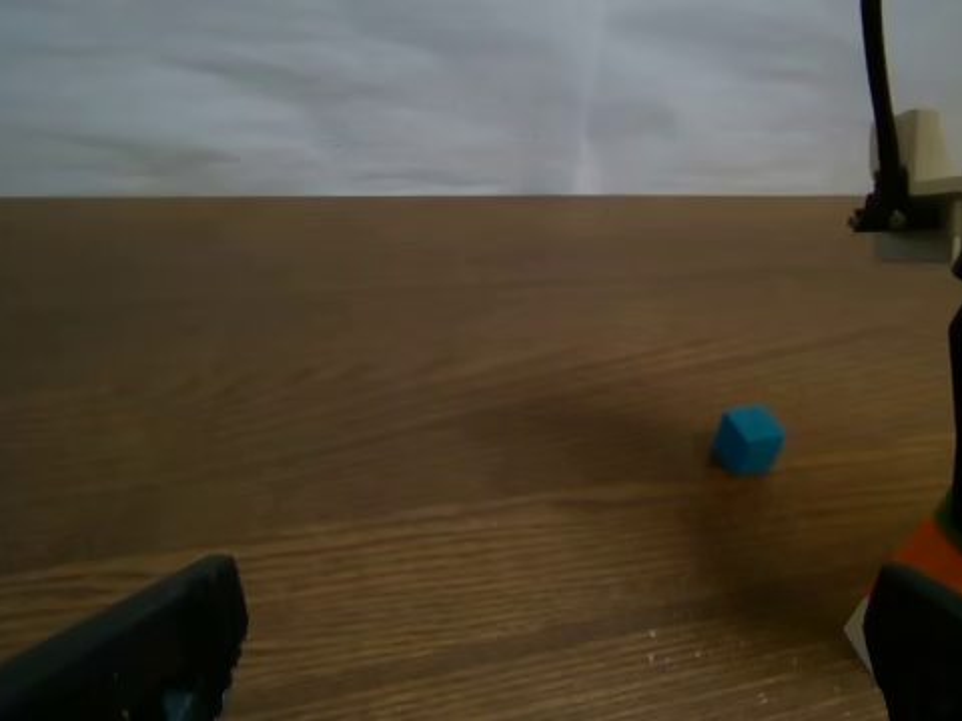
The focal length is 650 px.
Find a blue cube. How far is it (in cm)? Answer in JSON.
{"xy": [746, 439], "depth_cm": 35.4}
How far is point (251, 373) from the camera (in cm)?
38.6
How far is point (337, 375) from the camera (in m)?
0.393
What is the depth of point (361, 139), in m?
0.576
